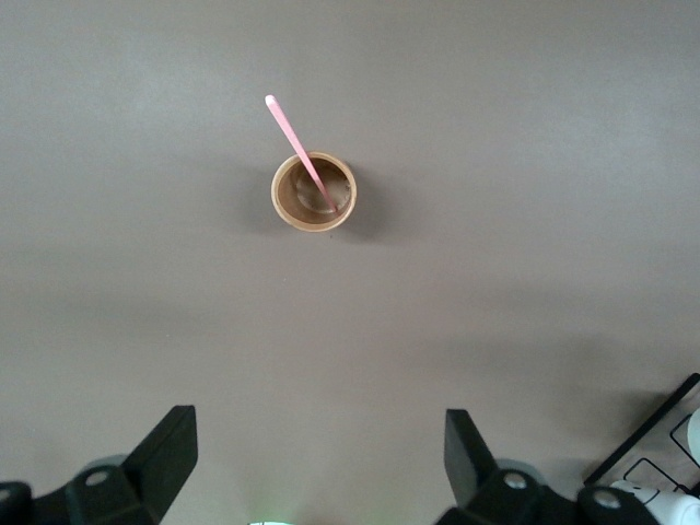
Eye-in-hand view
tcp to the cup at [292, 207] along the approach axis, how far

316 mm.

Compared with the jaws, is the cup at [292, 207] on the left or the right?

Left.

